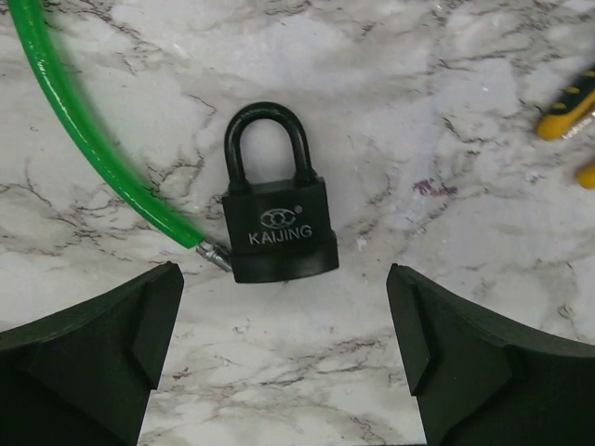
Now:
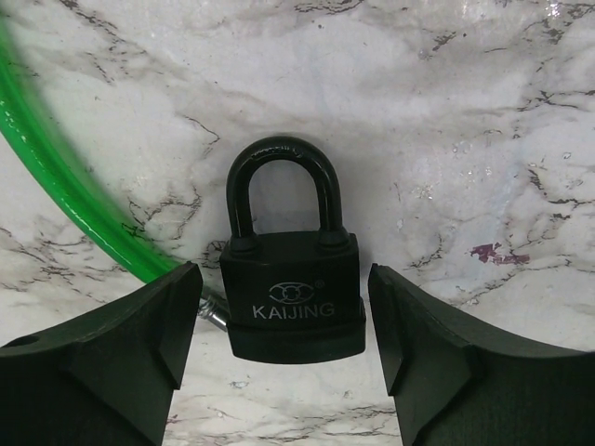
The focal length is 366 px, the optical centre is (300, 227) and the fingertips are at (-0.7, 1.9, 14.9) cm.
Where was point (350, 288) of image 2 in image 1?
[322, 213]
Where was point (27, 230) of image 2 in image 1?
[64, 199]
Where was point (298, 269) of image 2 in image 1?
[281, 198]
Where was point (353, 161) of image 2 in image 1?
[316, 120]
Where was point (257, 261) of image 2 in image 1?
[250, 196]
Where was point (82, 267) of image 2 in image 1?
[108, 228]
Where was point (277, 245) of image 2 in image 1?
[264, 187]
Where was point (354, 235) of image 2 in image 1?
[323, 178]
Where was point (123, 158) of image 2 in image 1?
[143, 131]
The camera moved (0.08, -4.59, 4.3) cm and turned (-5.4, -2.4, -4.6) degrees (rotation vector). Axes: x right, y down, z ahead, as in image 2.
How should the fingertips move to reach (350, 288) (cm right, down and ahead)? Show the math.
In image 1: (322, 213)
Lens distortion: small
With the camera's turn undone = (322, 213) rotated by (5.4, 2.4, 4.6) degrees = (340, 181)
Disparity in y = 181 - 288 = -107 px
Pixels from centre = 181 - 227 = -46 px
Depth = (focal length · move down - pixels from centre · move ahead) / disparity = (366 · (-4.59) - (-46) · 4.3) / (-107) = (-1679.94 - (-197.8)) / (-107) = -1482.14 / (-107) = 13.9 cm
Right of the camera = (x - centre x) · depth / focal length = (350 - 300) · 13.9 / 366 = 1.9 cm
Down from the camera = (y - centre y) · depth / focal length = (288 - 227) · 13.9 / 366 = 2.3 cm
Offset = (right, down, depth) - fingertips = (1.9, 2.3, 13.9) - (-0.7, 1.9, 14.9) = (2.6, 0.4, -1.0) cm
If I closed now, would that point be between the fingertips? maybe
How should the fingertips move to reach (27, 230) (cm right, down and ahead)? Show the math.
In image 1: (64, 199)
Lens distortion: small
With the camera's turn undone = (64, 199) rotated by (5.4, 2.4, 4.6) degrees = (86, 147)
Disparity in y = 147 - 230 = -83 px
Pixels from centre = 147 - 227 = -80 px
Depth = (focal length · move down - pixels from centre · move ahead) / disparity = (366 · (-4.59) - (-80) · 4.3) / (-83) = (-1679.94 - (-344)) / (-83) = -1335.94 / (-83) = 16.1 cm
Right of the camera ≈ -12.2 cm
Down from the camera ≈ 0.2 cm
Offset = (right, down, depth) - fingertips = (-12.2, 0.2, 16.1) - (-0.7, 1.9, 14.9) = (-11.5, -1.7, 1.2) cm
If I closed now, would that point be between the fingertips? no
